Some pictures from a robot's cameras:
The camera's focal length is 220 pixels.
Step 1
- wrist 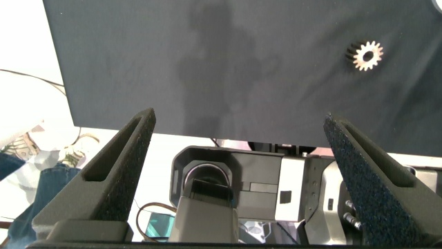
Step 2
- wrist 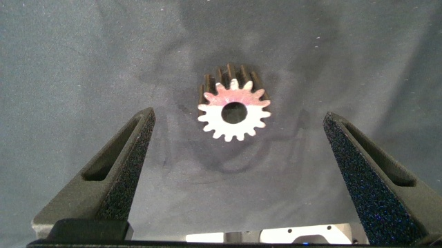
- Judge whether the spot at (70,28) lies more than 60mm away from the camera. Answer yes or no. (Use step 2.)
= Yes
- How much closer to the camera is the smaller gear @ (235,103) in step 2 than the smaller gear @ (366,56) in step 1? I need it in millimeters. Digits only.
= 198
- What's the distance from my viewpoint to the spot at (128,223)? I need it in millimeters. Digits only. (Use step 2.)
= 64
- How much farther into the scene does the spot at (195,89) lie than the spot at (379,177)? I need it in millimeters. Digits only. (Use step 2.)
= 63
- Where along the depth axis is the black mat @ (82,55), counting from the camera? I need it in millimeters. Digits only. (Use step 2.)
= 127
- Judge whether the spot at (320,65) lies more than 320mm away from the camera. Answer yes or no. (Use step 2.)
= No
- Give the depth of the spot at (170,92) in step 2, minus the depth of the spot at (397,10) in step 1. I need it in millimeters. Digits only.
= -172
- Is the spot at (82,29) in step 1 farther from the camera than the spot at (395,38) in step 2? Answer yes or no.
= Yes
